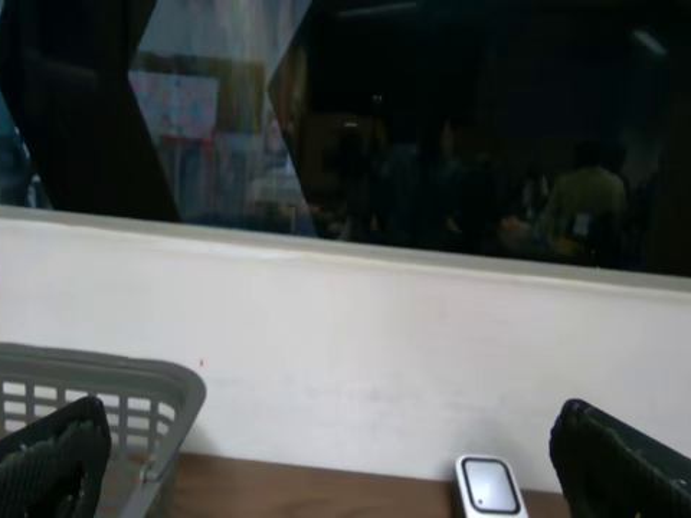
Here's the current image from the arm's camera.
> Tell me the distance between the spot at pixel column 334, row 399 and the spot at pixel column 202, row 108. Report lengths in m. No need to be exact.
0.48
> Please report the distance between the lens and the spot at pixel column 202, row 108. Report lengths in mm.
659
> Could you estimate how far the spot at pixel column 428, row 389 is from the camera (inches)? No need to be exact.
29
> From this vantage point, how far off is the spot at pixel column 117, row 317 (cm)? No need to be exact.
71
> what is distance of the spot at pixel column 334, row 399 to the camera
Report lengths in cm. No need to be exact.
74
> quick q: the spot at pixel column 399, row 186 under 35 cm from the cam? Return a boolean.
false
